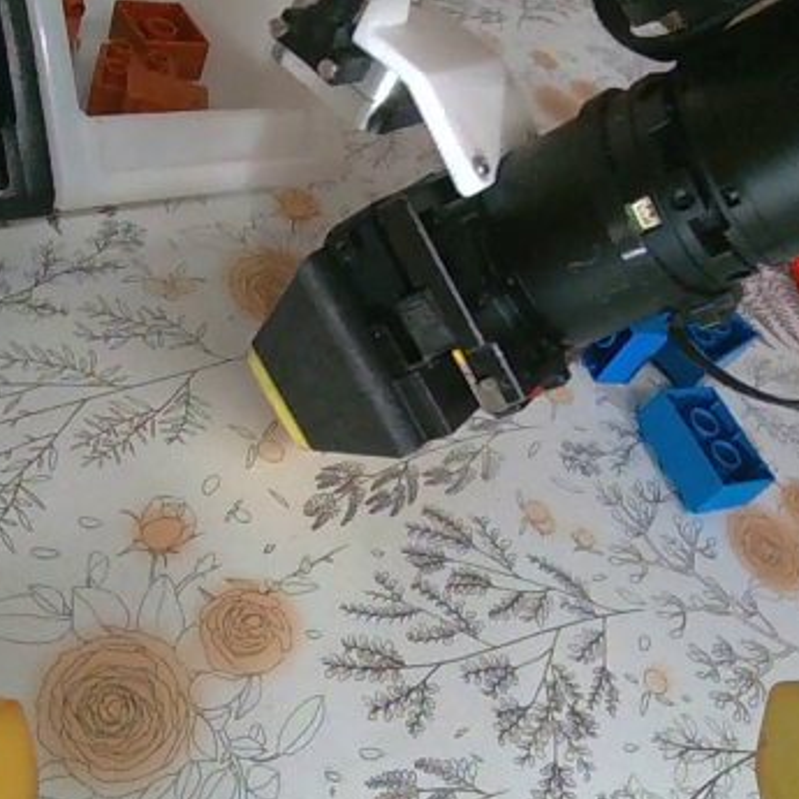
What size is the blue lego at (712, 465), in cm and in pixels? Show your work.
Actual size ~ 5.2 cm
Opposite edges: (665, 392), (738, 505)
Size in the image = sqrt((738 - 665)**2 + (505 - 392)**2) = 135 px
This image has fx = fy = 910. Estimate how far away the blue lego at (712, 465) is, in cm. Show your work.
Distance = focal length * actual size / size in the image = 910 * 5.2 / 135 = 35.1 cm
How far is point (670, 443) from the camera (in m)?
0.358
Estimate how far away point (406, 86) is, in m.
0.240
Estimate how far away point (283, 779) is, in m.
0.232
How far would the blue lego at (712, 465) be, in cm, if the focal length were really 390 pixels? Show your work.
Distance = focal length * actual size / size in the image = 390 * 5.2 / 135 = 15.0 cm
